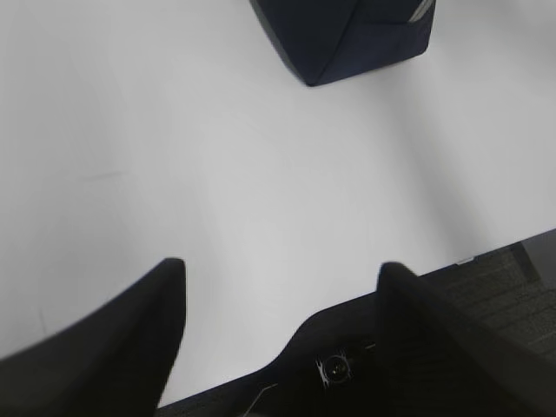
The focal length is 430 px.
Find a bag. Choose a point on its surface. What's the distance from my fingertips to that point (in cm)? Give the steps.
Where the fingertips would meet: pixel (286, 306), depth: about 12.0 cm
Bag: pixel (331, 41), depth: about 39.0 cm
Ahead = object depth - fingertip depth = 39.0 - 12.0 = 27.0 cm
Right of the fingertips: about 4.6 cm
Down from the fingertips: about -17.0 cm
Distance = sqrt(ahead^2 + right^2 + down^2) = sqrt(27.0^2 + 4.6^2 + (-17.0)^2) = 32.2 cm
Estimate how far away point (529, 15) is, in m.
0.528
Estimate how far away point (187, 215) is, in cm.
37.9
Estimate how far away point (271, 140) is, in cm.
41.8
